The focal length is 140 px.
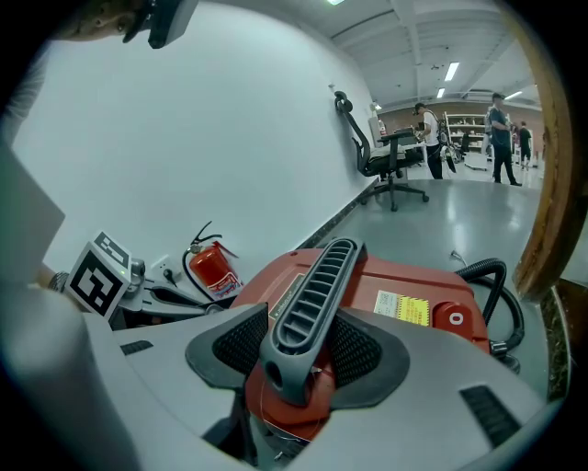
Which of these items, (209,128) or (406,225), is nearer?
(209,128)

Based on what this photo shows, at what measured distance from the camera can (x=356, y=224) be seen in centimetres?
112.3

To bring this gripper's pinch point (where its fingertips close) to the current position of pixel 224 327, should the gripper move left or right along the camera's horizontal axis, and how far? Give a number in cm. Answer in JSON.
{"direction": "left", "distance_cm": 3.0}

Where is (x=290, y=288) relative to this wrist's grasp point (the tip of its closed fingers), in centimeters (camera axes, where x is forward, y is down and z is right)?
(2.4, -0.3, 0.2)

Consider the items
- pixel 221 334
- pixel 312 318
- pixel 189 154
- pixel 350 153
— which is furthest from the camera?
pixel 350 153

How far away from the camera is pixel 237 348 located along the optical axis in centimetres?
6.3

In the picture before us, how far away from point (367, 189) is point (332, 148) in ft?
2.837

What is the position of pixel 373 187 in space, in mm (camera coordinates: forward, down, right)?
(1785, -722, 1124)

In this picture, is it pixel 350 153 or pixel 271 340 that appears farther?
pixel 350 153

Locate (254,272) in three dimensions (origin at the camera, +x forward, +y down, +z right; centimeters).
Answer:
(70.8, 18.8, -22.0)

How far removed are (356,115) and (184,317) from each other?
2301 mm

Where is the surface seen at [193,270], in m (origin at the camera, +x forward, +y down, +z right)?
(0.423, 0.120, -0.363)

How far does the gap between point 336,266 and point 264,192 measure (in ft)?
2.195

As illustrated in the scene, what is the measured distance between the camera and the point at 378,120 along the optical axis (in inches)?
44.44

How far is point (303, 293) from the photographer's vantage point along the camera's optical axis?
0.094 metres

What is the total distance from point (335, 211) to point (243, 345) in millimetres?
1206

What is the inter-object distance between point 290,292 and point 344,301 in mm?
50

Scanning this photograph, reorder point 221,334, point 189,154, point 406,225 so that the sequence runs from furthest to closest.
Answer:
point 406,225, point 189,154, point 221,334

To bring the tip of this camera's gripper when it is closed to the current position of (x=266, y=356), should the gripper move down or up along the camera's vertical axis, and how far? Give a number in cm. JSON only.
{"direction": "down", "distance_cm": 1.8}

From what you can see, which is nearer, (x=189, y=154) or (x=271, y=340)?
(x=271, y=340)

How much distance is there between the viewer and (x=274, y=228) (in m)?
0.764

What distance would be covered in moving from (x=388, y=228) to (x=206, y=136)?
47.89 inches

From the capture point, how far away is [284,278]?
0.463ft

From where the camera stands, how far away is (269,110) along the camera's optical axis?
62.8 centimetres

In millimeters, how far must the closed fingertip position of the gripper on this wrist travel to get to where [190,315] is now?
159

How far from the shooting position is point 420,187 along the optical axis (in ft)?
4.405

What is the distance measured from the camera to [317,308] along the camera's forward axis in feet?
0.264
